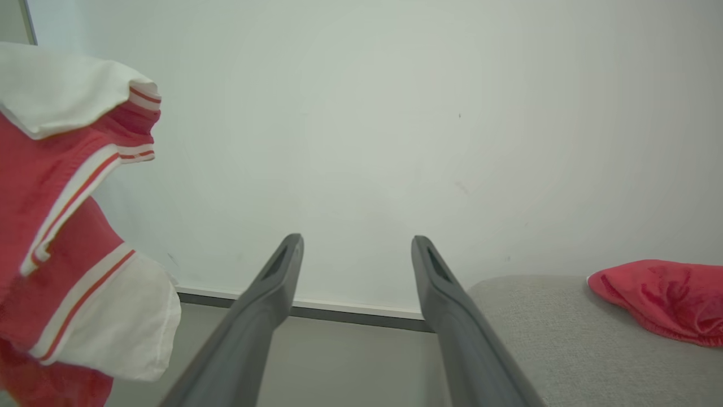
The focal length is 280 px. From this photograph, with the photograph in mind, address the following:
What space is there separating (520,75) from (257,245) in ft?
2.595

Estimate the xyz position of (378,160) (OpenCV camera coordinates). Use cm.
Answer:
(4.6, -15.9, 66.9)

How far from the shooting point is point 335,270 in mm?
804

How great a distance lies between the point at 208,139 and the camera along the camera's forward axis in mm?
736

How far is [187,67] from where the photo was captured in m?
0.678

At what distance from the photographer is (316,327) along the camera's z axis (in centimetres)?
84.7

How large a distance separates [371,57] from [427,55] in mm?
120

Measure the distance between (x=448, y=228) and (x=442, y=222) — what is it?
2.2cm

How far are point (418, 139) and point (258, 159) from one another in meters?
0.417

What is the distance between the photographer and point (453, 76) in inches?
22.66

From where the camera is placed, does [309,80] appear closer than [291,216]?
Yes

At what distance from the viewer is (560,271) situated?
67.6 centimetres

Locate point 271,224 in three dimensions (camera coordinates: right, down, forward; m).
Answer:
(-0.254, -0.002, 0.791)

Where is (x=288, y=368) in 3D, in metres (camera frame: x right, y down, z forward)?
(-0.186, 0.375, 0.712)

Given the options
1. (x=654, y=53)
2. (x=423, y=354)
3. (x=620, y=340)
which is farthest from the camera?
(x=423, y=354)

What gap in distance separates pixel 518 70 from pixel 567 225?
0.370 meters

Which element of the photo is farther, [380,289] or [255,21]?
[380,289]

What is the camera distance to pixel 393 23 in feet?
1.845

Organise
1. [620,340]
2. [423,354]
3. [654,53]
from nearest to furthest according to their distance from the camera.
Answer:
[620,340] → [654,53] → [423,354]

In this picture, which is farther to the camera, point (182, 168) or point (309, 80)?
point (182, 168)

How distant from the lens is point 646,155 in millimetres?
550

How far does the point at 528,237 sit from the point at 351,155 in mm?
482

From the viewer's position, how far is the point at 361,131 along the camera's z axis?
0.653 m
